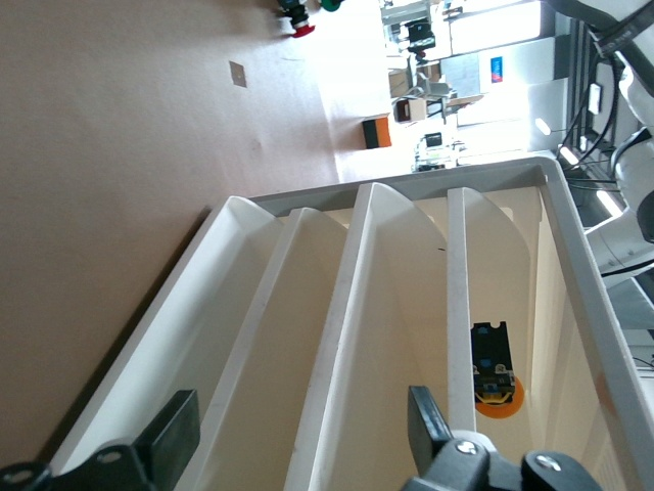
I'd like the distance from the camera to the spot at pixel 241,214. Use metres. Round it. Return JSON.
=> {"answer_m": 0.36}
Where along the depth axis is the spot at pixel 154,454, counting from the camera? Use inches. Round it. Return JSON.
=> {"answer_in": 5}
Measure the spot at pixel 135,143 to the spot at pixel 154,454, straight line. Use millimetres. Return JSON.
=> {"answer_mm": 236}
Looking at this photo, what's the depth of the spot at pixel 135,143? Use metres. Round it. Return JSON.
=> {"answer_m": 0.29}
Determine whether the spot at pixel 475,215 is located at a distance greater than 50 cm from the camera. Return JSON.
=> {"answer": false}
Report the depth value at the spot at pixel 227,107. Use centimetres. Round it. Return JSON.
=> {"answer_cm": 40}
